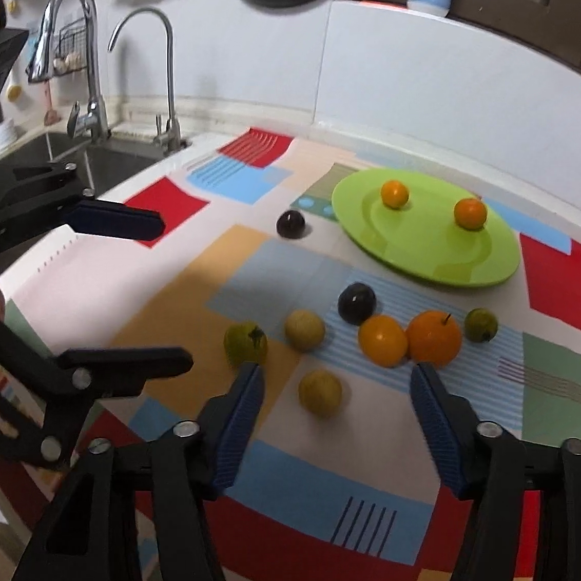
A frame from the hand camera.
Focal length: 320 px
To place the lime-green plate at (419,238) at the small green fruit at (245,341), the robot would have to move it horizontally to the left in the image.
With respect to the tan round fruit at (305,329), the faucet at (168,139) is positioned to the left in the frame.
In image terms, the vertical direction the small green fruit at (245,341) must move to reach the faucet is up.
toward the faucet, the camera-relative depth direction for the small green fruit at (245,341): farther
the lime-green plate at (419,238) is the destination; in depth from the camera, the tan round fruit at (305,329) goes farther
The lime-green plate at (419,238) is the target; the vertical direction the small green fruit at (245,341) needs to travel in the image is up.
